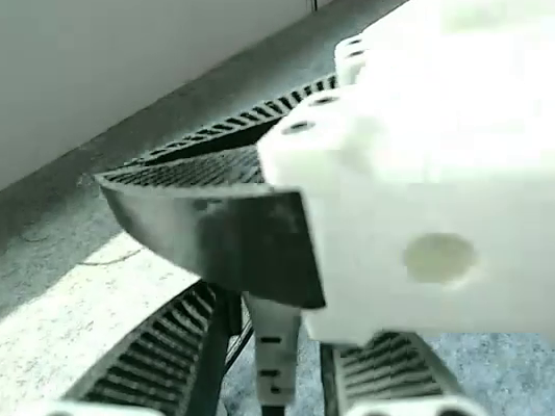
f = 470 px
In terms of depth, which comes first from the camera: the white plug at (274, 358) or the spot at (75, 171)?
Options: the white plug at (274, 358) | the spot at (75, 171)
the white plug at (274, 358)
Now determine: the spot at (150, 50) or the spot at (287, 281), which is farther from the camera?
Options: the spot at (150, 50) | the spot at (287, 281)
the spot at (150, 50)
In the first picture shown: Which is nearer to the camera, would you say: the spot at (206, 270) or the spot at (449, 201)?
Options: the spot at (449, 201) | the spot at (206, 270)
the spot at (449, 201)
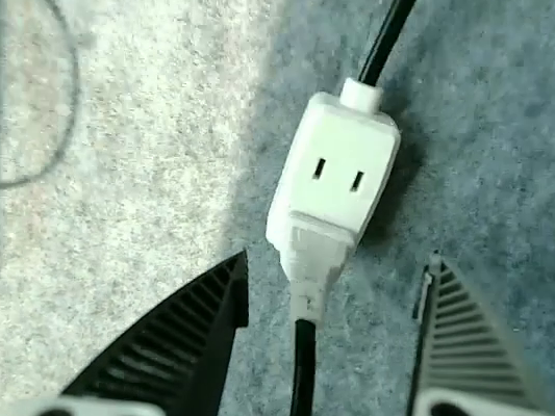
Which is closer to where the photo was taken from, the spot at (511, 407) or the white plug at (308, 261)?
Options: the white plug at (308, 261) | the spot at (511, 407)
the spot at (511, 407)
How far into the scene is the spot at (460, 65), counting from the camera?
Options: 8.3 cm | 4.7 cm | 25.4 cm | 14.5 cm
14.5 cm
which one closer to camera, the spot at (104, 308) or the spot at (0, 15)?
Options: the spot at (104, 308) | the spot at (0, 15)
the spot at (0, 15)
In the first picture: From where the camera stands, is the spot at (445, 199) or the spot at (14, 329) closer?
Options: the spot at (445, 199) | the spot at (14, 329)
the spot at (445, 199)
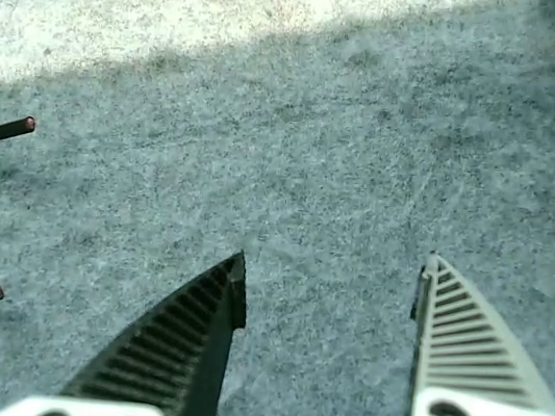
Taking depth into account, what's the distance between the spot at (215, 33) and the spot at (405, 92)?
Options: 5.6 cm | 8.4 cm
8.4 cm
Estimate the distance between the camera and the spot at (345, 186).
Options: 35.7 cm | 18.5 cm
18.5 cm
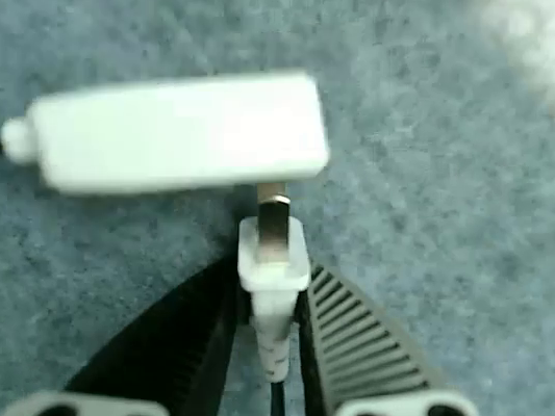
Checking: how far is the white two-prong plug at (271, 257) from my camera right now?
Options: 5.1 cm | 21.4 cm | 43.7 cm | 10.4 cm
10.4 cm
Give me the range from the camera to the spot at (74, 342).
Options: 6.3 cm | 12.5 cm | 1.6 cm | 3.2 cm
12.5 cm
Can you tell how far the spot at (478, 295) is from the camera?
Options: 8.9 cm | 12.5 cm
12.5 cm
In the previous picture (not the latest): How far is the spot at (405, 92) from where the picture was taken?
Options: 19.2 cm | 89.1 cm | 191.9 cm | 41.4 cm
19.2 cm
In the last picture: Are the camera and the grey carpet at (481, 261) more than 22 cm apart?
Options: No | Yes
No
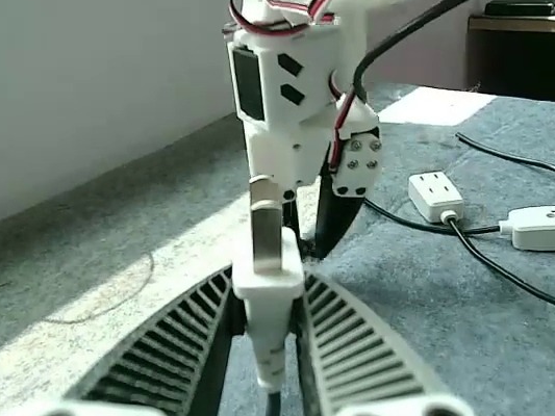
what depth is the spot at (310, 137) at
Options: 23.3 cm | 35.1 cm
23.3 cm
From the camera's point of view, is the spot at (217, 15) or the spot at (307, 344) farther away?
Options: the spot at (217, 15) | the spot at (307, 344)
the spot at (217, 15)
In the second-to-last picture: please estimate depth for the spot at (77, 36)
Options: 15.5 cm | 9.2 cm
9.2 cm
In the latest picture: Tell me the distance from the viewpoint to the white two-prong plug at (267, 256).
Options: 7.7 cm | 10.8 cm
10.8 cm
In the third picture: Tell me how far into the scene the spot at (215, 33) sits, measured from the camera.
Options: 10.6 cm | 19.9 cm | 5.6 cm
19.9 cm
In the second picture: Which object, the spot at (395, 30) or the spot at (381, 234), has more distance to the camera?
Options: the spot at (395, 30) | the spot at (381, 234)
the spot at (381, 234)
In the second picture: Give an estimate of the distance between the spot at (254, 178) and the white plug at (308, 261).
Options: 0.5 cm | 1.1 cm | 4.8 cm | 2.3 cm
4.8 cm
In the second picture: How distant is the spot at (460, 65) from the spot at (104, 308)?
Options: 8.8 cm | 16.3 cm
16.3 cm
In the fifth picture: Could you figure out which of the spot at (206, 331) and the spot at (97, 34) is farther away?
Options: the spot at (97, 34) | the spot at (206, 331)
the spot at (97, 34)
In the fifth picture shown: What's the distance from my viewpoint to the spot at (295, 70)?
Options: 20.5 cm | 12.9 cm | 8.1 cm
20.5 cm
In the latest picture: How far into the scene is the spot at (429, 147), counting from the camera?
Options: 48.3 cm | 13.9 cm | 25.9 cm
48.3 cm
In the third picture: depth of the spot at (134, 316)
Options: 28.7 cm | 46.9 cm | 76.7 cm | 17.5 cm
17.5 cm
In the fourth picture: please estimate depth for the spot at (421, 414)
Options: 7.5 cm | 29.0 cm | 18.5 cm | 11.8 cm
7.5 cm
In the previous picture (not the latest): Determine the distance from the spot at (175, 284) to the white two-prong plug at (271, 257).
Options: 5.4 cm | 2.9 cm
2.9 cm
